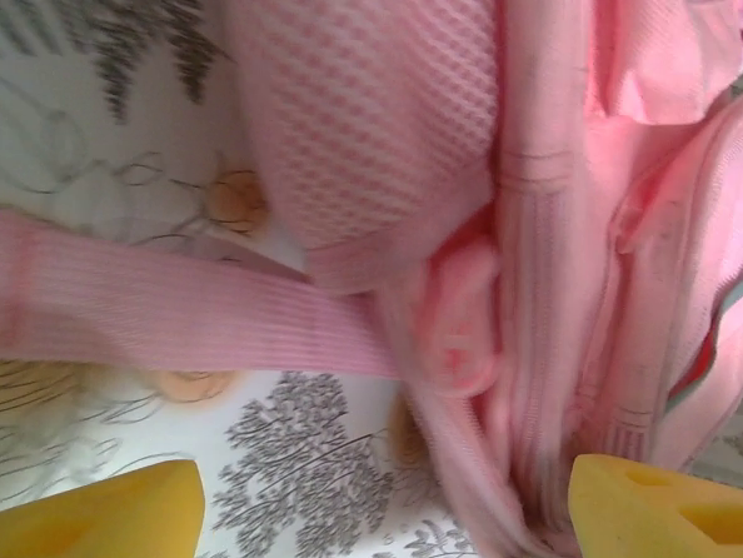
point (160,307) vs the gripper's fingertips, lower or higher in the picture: Higher.
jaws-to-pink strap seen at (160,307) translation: Left by 0.052 meters, up by 0.021 meters, forward by 0.032 meters.
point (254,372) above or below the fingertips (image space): Above.
